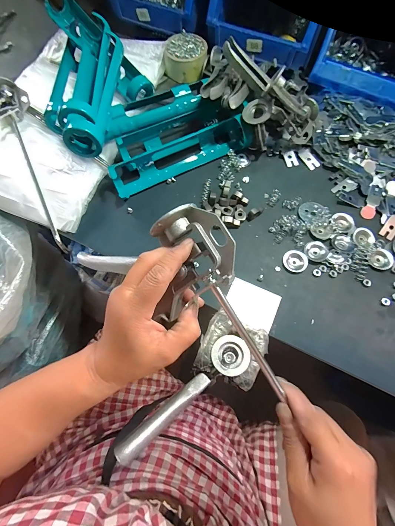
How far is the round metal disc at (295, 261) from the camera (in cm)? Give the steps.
Edge pixels: (282, 261), (308, 261)
Real size: about 4.0 cm
Size in pixels = 308 - 282 = 26 px
Focal length: about 260 px
Depth = focal length * real size / size in pixels = 260 * 4.0 / 26 = 40.0 cm
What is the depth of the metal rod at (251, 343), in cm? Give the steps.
Edge pixels: (213, 284), (286, 402)
Real size: about 12.1 cm
Size in pixels = sqrt((286 - 213)^2 + (402 - 284)^2) = 139 px
Depth = focal length * real size / size in pixels = 260 * 12.1 / 139 = 22.6 cm
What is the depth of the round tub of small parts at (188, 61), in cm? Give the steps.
Edge pixels: (185, 32), (185, 83)
Real size: about 10.5 cm
Size in pixels = 83 - 32 = 51 px
Depth = focal length * real size / size in pixels = 260 * 10.5 / 51 = 53.5 cm
